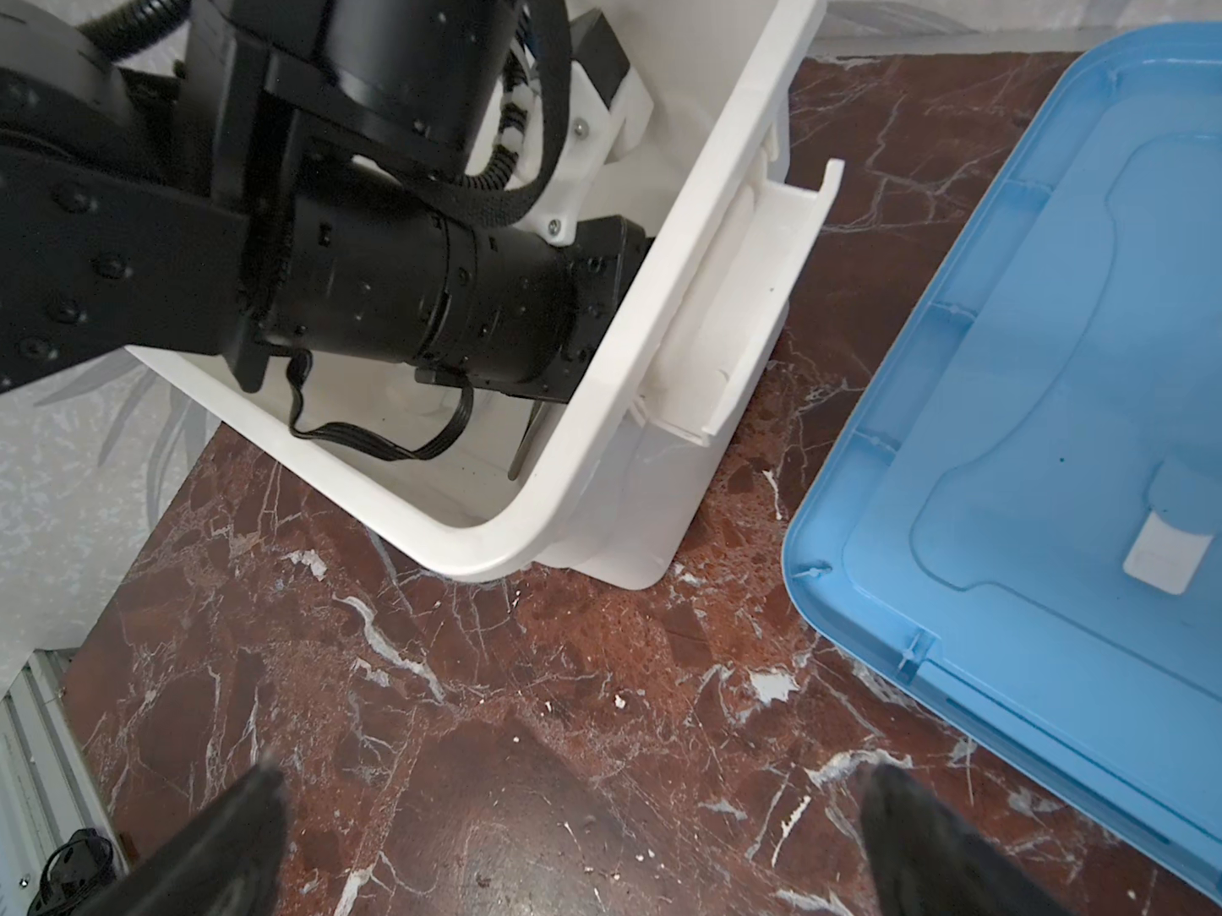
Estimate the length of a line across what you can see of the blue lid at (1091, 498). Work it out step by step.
Physical size ≈ 34.0 cm
Edges: (1091, 52), (1091, 815)
Size in pixels = 815 - 52 = 763 px
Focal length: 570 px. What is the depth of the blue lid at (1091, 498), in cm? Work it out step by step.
Distance = focal length · physical size / size in pixels = 570 · 34.0 / 763 = 25.4 cm
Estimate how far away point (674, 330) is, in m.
0.182
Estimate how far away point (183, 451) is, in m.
0.601
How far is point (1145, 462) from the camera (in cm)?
23.7
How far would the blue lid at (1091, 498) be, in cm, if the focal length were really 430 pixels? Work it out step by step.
Distance = focal length · physical size / size in pixels = 430 · 34.0 / 763 = 19.2 cm
